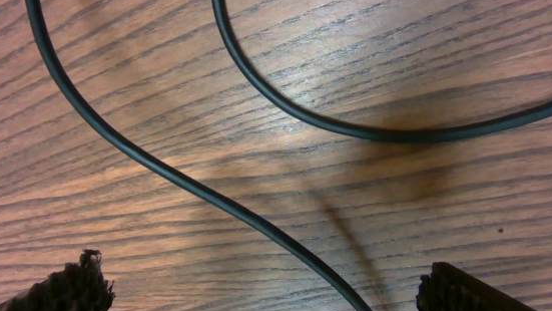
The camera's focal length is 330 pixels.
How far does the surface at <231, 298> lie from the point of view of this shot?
Around 15.1 cm.
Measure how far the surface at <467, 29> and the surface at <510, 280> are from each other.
Around 9.5 cm.
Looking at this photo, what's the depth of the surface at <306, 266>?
Around 14.1 cm.
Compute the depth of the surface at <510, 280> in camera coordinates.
Around 12.4 cm.
